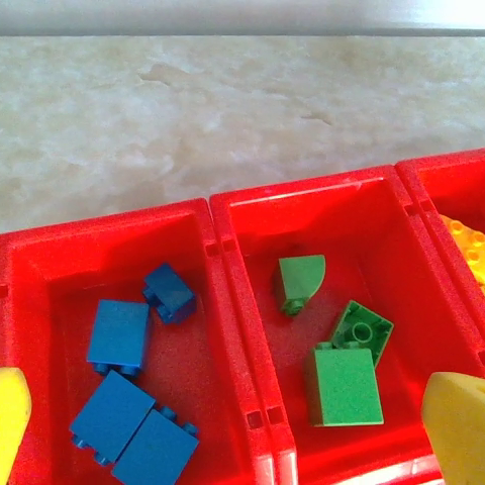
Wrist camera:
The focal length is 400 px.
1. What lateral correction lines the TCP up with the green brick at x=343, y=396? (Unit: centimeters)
right by 6.2 cm
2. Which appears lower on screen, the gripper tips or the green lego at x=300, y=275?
the gripper tips
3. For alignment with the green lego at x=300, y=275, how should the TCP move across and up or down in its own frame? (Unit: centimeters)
right by 4.9 cm / down by 6.1 cm
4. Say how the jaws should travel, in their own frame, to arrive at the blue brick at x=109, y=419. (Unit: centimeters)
left by 6.5 cm / down by 11.2 cm / forward by 8.6 cm
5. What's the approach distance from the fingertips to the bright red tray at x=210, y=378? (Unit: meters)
0.128 m
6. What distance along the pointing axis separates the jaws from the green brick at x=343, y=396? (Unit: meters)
0.084 m
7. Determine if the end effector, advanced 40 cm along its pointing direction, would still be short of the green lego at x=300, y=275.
no
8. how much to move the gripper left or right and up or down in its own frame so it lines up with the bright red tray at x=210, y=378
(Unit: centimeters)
left by 1.0 cm / down by 12.2 cm
